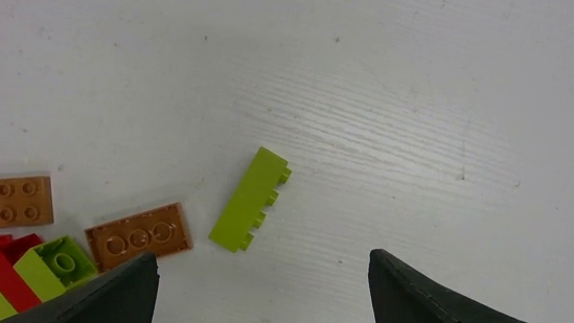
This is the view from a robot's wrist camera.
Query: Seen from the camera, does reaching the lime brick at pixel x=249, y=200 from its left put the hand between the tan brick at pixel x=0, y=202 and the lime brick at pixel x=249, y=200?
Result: yes
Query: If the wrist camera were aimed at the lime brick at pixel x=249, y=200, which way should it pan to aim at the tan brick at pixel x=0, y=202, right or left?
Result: left
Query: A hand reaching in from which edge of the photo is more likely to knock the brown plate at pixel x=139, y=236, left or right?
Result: left
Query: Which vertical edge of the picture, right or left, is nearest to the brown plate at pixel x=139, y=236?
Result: left
